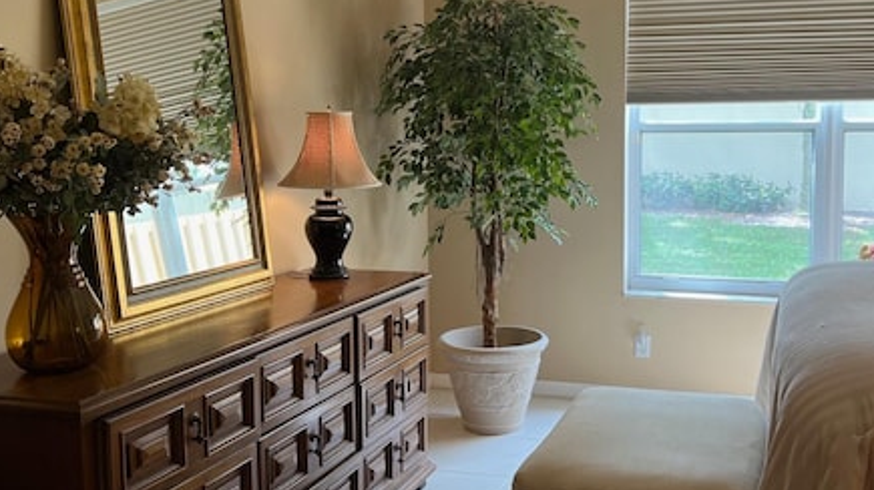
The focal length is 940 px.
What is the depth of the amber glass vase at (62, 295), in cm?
194.1
